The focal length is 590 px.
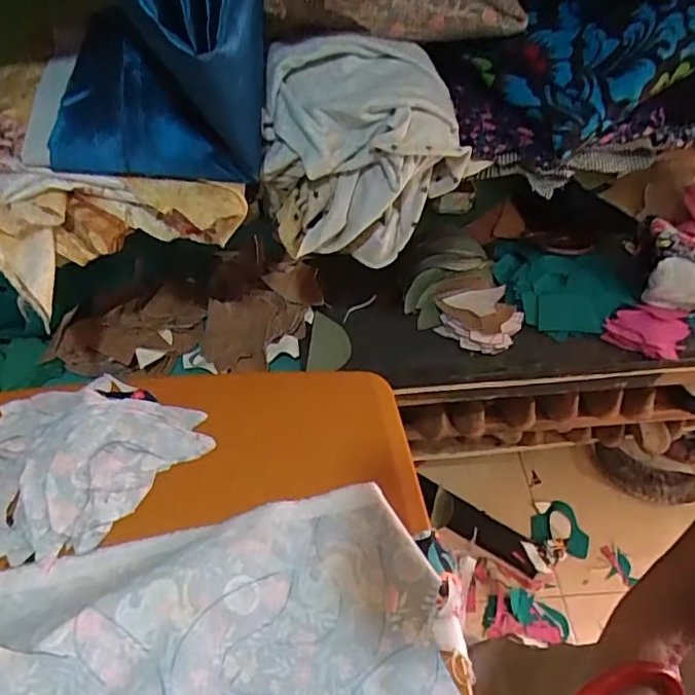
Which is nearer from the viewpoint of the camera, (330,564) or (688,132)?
(330,564)

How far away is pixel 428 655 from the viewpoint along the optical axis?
0.427 meters

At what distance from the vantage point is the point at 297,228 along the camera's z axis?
564 millimetres

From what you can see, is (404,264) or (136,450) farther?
(404,264)

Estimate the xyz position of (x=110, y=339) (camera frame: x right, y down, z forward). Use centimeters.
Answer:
(-28.2, -0.9, 70.0)

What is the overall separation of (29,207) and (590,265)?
2.270 feet

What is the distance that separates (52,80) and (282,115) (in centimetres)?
21.2

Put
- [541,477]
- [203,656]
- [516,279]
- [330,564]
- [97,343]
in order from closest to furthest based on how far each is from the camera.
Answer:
[203,656] → [330,564] → [97,343] → [516,279] → [541,477]

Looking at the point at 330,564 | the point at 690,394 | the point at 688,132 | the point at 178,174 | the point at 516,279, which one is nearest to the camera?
the point at 330,564

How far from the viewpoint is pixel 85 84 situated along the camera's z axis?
0.520 meters

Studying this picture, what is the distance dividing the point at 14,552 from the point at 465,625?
0.863m

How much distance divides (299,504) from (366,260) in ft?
0.821

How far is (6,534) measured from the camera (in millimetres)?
476

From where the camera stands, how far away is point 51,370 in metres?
0.708

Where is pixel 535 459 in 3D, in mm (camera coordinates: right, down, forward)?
(414, 246, 1299)

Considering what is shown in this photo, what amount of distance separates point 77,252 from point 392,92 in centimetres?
32.0

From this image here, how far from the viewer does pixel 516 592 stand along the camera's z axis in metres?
1.129

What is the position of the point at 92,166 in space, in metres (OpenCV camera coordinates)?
(-0.213, -0.152, 0.491)

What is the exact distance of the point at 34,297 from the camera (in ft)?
1.734

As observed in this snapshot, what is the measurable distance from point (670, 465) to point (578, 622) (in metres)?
0.427

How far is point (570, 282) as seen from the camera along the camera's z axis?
2.636ft

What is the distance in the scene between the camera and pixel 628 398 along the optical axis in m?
0.927

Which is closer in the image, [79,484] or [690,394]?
[79,484]
